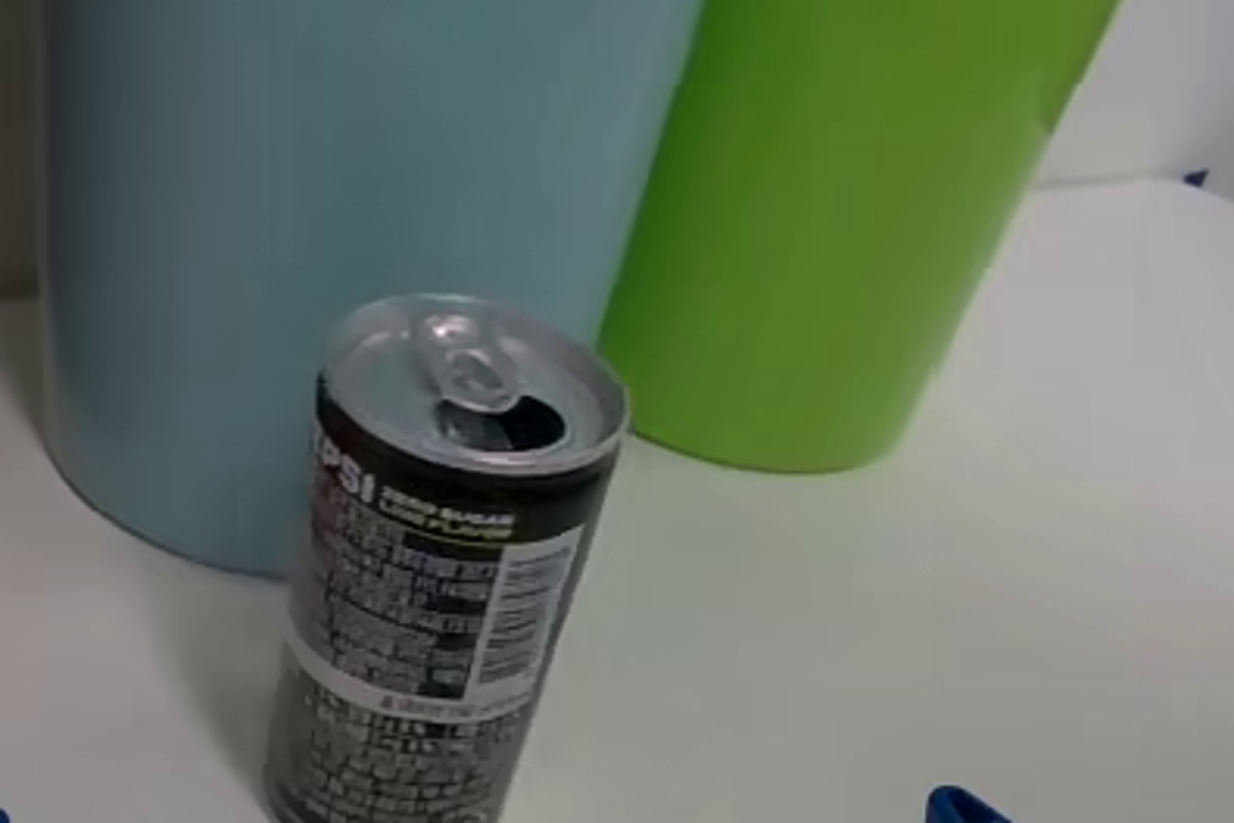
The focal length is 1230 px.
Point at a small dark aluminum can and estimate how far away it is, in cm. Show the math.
Location: (440, 587)
Edges: (300, 554), (561, 624)
Size in pixels = √((561 − 300)² + (624 − 554)²) = 270 px
Real size ≈ 4.7 cm
Distance = focal length × real size ÷ size in pixels = 1230 × 4.7 ÷ 270 = 21.4 cm
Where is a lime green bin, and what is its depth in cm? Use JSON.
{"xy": [923, 48], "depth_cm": 31.4}
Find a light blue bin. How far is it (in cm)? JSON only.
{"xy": [391, 14], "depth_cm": 22.8}
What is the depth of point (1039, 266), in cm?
60.8
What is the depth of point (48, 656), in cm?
27.4
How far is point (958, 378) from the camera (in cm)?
48.5
